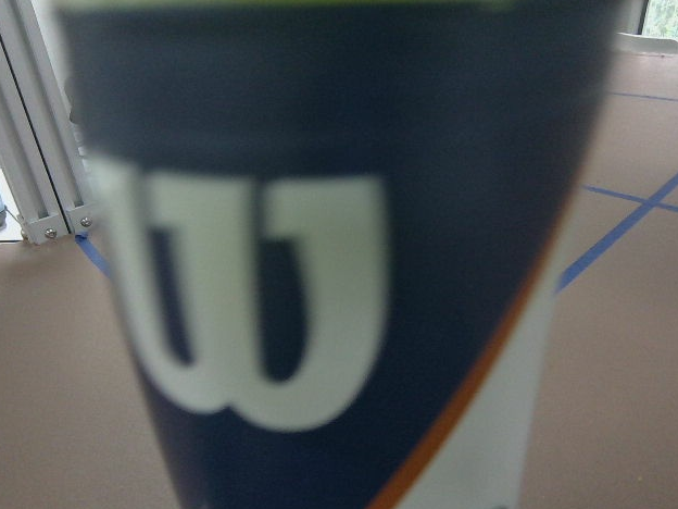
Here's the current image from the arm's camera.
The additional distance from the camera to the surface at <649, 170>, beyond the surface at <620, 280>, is 16.9 cm.
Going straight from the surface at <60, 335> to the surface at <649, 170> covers 57.1 cm.
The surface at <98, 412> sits 28.5 cm from the camera.
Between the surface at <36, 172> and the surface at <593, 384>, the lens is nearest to the surface at <593, 384>.
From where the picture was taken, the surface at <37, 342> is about 34.5 cm away.
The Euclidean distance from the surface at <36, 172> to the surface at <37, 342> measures 17.5 cm.
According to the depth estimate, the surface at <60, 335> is 34.9 cm from the camera.
